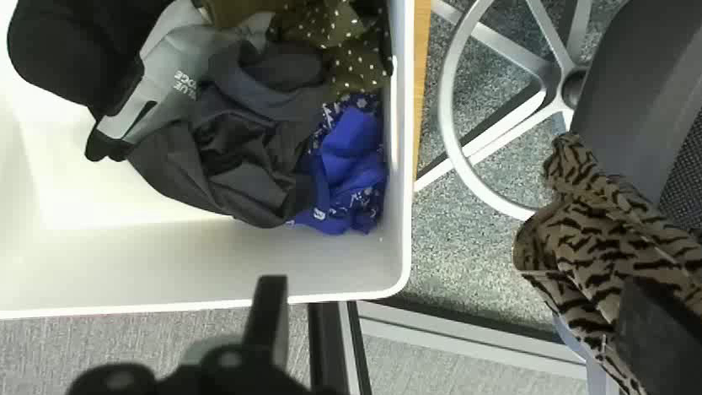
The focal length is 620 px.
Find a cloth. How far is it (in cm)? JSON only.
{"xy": [218, 159], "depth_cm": 52.4}
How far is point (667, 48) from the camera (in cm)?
45.4
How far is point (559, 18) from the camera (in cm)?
123.8
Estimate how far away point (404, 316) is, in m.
1.527
